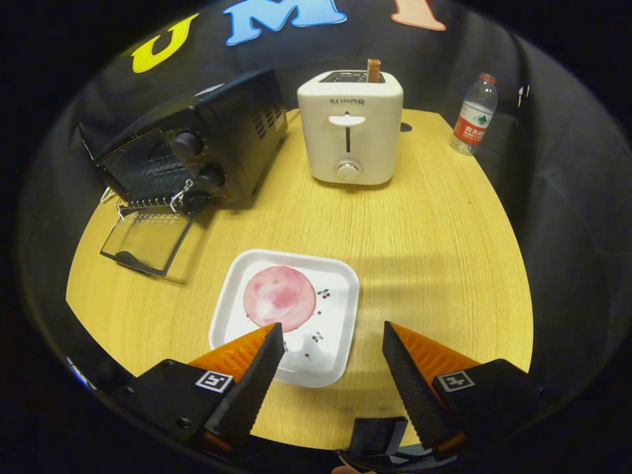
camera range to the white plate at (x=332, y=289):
22 centimeters
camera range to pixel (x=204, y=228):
31 centimeters
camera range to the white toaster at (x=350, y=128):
21 centimeters
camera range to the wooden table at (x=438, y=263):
22 centimeters
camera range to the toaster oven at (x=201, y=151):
21 centimeters
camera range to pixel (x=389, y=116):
20 centimeters
